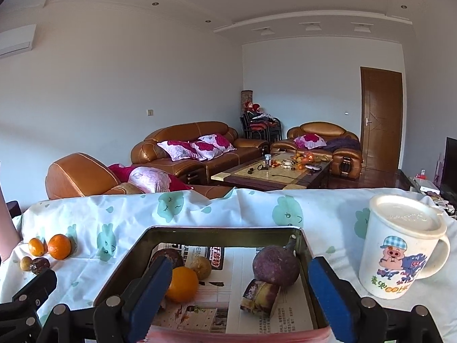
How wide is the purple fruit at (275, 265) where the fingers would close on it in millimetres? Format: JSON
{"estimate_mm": 48}
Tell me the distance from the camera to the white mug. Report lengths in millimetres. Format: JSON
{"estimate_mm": 142}
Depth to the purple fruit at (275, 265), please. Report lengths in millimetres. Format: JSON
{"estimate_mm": 195}
